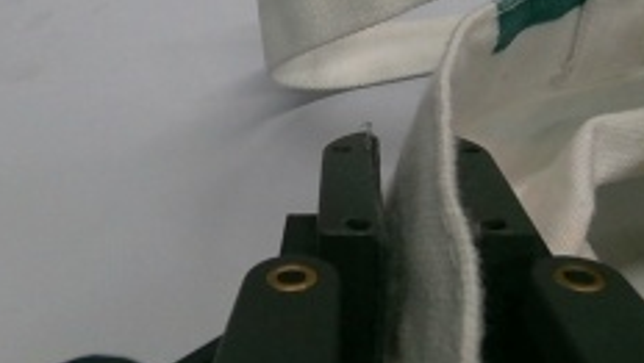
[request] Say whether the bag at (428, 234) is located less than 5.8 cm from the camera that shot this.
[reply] Nope.
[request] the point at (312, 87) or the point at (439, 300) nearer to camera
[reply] The point at (439, 300).
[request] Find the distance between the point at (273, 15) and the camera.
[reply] 14.3 cm.
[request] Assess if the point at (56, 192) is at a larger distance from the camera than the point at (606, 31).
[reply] Yep.
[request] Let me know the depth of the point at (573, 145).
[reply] 13.8 cm.
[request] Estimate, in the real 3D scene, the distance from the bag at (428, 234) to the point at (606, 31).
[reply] 7.7 cm.
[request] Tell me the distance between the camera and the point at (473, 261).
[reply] 7.7 cm.
